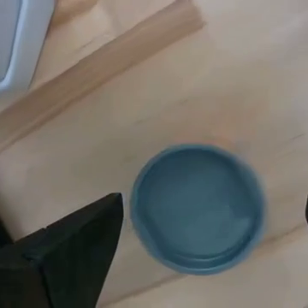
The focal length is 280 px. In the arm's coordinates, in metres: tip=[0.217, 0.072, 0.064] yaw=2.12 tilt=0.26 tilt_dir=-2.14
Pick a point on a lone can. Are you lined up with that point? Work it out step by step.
Lone can: pixel (198, 208)
Where the gripper would land: (218, 180)
Offset right in the image ≈ -0.011 m
Offset up in the image ≈ -0.017 m
Image right, in the arm's axes = (cos(yaw), sin(yaw)) = (cos(2.12), sin(2.12)) = (-0.522, 0.853)
Image up, in the arm's axes = (-sin(yaw), cos(yaw)) = (-0.853, -0.522)
Move = offset right · image right + offset up · image up = -0.011 · (-0.522, 0.853) + (-0.017) · (-0.853, -0.522) = (0.020, -0.001) m
Target = tip + move = (0.217, 0.072) + (0.020, -0.001) = (0.237, 0.071) m
Length of the move = √(0.020² + (-0.001)²) = 0.02002 m
Lined up (within 0.02 m)? 0.02002 ≥ 0.02, so no
